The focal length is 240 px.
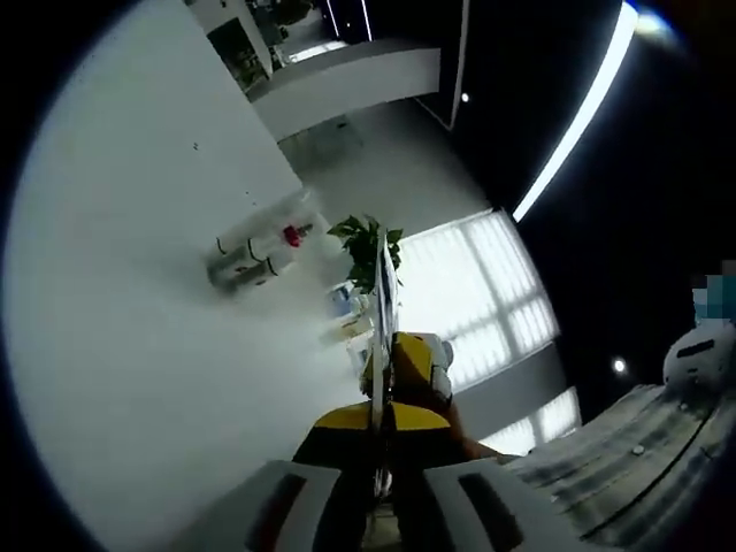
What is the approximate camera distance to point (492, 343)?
2307mm

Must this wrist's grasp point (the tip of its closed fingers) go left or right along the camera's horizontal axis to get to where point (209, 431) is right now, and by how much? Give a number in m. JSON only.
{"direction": "left", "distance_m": 0.172}

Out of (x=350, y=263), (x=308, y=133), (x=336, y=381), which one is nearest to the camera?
(x=336, y=381)

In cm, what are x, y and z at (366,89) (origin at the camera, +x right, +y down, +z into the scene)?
(-13.6, -221.2, 197.4)

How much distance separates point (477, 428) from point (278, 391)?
2536mm

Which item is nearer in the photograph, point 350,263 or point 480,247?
point 350,263

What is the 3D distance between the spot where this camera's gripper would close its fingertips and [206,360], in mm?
221

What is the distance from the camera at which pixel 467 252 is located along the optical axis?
2516 mm

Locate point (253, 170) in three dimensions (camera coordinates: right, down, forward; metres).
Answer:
(-0.345, -0.332, 0.545)

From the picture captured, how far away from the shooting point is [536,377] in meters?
2.173

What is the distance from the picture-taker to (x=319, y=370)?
54.1cm

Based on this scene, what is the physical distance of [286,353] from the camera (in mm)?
428

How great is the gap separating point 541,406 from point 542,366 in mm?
490

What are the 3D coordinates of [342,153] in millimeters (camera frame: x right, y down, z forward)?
(-482, -1814, 2811)

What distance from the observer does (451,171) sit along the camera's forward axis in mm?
2669

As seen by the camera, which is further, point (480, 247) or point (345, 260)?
point (480, 247)

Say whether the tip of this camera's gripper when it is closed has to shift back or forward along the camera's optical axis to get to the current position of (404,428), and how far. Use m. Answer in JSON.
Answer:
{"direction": "back", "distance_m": 0.044}

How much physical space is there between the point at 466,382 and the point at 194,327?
2.492 meters

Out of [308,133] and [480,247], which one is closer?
[480,247]

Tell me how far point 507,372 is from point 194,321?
105.89 inches

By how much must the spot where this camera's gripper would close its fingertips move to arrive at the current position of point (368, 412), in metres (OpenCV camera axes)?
(-0.002, 0.000, -0.032)

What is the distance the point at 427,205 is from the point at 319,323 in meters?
2.323

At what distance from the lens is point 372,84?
1934 millimetres

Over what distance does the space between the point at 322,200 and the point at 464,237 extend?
170.0 centimetres

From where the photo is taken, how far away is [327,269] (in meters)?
1.065

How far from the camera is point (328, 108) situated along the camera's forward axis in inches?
82.50

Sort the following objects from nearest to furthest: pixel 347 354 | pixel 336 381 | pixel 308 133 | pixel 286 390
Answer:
pixel 286 390, pixel 336 381, pixel 347 354, pixel 308 133
